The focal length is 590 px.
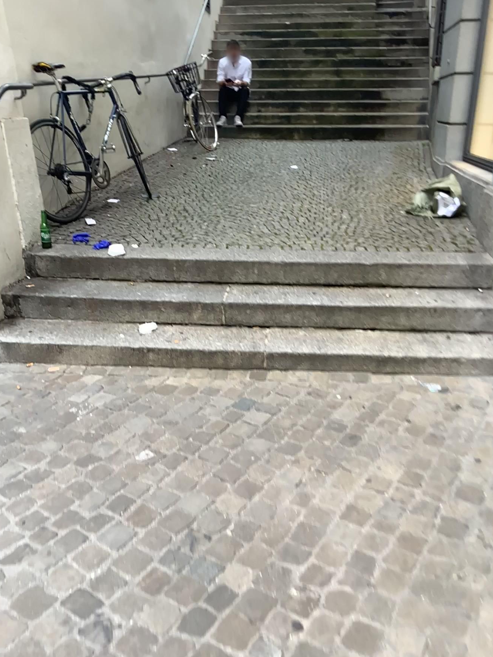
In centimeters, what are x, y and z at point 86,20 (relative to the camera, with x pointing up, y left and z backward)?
(230, 119, -439)

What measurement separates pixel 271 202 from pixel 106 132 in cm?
142

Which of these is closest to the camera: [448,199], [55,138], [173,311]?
[173,311]

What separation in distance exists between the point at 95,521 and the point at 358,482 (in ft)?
3.00

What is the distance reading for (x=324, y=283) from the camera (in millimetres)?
3350

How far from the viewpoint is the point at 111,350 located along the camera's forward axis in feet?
10.0

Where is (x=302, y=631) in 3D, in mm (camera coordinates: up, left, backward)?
(-786, -146, -1542)

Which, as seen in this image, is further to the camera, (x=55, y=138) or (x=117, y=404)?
(x=55, y=138)

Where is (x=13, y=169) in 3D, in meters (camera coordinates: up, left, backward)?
(0.90, 1.30, -3.30)

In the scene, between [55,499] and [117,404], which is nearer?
[55,499]

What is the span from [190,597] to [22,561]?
53 centimetres

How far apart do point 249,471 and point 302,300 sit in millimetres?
1226

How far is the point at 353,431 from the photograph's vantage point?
7.99 feet

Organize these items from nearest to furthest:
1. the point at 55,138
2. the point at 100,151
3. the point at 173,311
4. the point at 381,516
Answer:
the point at 381,516 < the point at 173,311 < the point at 55,138 < the point at 100,151

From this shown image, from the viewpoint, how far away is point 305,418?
8.35 ft

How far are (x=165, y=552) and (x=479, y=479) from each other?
3.77ft

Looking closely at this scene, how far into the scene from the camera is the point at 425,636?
59.9 inches

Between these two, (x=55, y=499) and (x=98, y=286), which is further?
(x=98, y=286)

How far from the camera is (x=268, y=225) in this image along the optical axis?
4183 millimetres

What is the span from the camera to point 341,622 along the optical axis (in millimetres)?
1562

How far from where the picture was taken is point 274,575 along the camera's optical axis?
5.63ft

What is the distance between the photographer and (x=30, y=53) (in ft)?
12.0

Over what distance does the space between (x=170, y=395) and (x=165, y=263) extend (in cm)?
96
